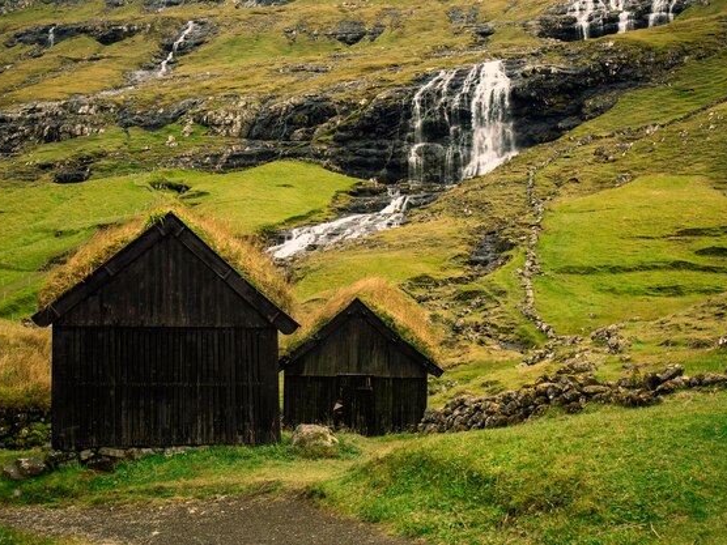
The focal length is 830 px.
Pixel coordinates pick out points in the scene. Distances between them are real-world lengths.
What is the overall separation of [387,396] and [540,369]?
29.5ft

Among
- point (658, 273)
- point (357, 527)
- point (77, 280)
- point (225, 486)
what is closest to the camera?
point (357, 527)

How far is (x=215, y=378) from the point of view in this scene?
26.9 m

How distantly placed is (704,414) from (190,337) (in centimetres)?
1568

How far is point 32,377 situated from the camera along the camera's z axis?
30.2 m

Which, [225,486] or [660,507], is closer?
[660,507]

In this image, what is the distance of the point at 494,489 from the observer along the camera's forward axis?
17474 mm

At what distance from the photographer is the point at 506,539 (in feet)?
51.3

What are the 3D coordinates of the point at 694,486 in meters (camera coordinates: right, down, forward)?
(6.30, 4.07, 15.71)

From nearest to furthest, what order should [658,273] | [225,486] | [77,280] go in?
[225,486], [77,280], [658,273]

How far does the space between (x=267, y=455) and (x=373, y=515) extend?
7859 millimetres

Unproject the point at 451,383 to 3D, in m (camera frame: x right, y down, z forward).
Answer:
(5.21, 6.56, 48.89)

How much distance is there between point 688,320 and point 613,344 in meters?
3.69

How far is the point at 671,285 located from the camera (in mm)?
70069

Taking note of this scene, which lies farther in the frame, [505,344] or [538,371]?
[505,344]

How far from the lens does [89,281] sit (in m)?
26.4

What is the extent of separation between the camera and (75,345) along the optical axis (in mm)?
26384

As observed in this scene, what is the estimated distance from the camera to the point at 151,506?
21334 millimetres

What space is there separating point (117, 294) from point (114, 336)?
1.34m

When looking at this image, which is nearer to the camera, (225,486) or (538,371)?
(225,486)

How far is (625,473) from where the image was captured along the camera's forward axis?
16607mm

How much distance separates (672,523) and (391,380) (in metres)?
20.8

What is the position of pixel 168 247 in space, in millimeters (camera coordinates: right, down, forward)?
(-6364, -808, 27077)
